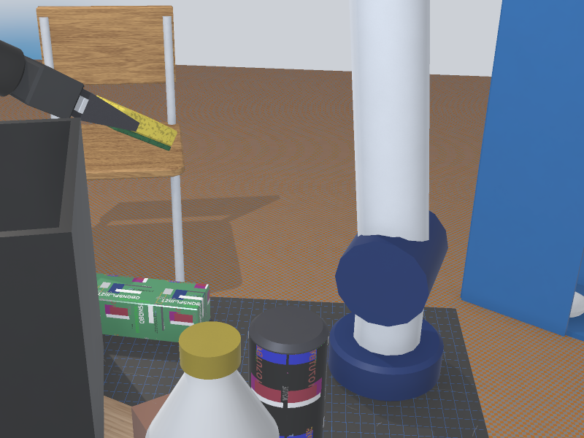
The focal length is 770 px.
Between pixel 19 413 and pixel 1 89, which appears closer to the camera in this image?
pixel 19 413

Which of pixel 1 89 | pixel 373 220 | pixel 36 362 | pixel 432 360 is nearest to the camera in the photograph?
pixel 36 362

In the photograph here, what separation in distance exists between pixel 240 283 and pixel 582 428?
1143 mm

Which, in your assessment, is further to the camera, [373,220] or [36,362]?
[373,220]

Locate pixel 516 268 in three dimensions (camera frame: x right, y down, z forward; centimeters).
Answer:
(68.6, 15.0, 236.2)

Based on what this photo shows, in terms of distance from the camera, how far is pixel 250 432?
1.251 feet

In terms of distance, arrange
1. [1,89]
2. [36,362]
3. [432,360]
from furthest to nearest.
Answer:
[1,89] → [432,360] → [36,362]

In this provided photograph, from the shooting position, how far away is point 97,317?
63.9cm

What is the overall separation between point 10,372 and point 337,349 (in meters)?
0.28

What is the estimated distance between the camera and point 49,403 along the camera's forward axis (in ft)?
1.58

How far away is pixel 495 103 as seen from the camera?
2217 mm

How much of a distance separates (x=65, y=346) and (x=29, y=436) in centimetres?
7.2

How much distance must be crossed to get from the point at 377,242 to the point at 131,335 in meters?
0.27

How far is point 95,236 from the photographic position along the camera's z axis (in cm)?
286.3

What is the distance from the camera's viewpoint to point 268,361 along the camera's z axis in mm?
494

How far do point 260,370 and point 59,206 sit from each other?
0.24 meters

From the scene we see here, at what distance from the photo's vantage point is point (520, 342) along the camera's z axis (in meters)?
2.32

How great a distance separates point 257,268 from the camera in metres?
2.68

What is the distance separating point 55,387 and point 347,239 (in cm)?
243.5

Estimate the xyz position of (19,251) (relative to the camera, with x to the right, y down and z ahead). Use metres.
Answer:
(-0.152, 0.018, 0.432)

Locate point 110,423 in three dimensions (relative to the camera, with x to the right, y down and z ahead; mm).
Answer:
(-144, 162, 616)

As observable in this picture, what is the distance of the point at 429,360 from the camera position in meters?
0.64
